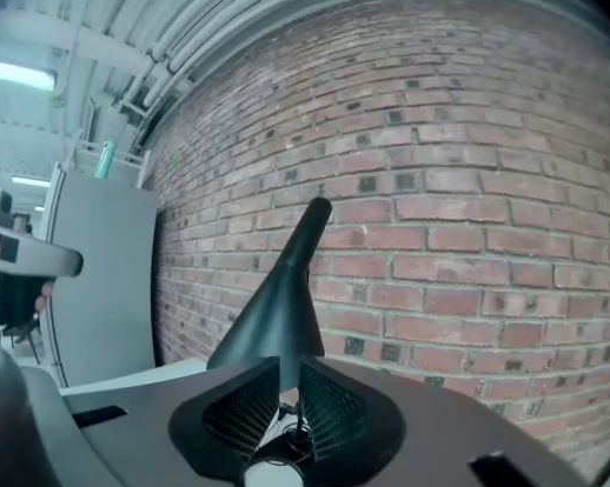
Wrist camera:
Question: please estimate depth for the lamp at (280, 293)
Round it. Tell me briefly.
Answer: The lamp at (280, 293) sits about 20 centimetres away.

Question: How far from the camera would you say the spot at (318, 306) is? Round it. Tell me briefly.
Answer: Looks like 39 centimetres.

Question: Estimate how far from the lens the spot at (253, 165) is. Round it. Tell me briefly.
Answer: That's 55 centimetres.

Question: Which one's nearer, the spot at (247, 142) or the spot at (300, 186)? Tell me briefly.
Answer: Pretty sure it's the spot at (300, 186).

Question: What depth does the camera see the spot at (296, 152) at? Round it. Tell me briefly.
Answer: It's 48 centimetres away.

